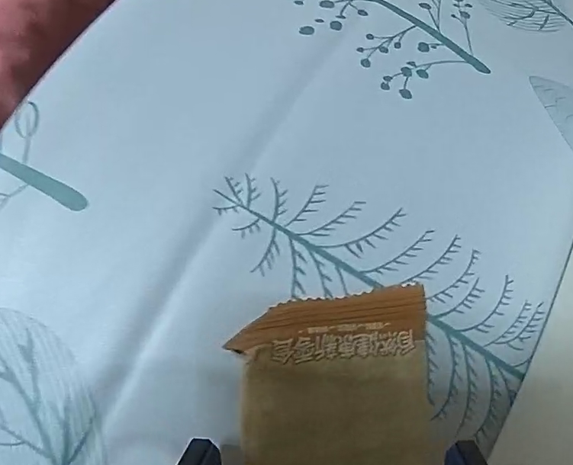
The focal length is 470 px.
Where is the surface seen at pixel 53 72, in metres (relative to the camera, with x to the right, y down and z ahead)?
(-0.081, -0.060, 0.145)

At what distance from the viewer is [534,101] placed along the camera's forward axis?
19.1 centimetres

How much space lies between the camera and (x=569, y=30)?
8.57 inches

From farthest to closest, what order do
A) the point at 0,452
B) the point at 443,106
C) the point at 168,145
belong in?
1. the point at 443,106
2. the point at 168,145
3. the point at 0,452

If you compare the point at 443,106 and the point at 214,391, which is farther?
the point at 443,106

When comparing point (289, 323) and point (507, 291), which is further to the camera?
point (507, 291)

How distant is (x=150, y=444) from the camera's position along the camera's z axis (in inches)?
4.80

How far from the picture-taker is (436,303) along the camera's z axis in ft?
0.50

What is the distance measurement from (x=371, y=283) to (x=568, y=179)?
114 millimetres

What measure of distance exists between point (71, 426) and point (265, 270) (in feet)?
0.25

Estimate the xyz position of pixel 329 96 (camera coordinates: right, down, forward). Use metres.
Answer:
(0.015, -0.050, 0.164)

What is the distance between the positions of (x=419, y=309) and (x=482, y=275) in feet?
0.13

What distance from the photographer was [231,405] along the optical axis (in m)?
0.13

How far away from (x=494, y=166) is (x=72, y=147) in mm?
154

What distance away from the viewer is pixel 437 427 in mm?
142

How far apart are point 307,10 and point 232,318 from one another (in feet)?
0.40

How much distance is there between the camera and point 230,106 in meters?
0.15

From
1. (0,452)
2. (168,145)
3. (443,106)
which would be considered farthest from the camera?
(443,106)

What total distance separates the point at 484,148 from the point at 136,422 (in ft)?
0.53

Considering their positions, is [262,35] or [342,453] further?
[262,35]

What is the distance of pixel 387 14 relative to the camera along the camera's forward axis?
0.18m

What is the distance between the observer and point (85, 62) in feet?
0.49

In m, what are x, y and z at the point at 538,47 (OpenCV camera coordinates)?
(0.124, -0.102, 0.204)
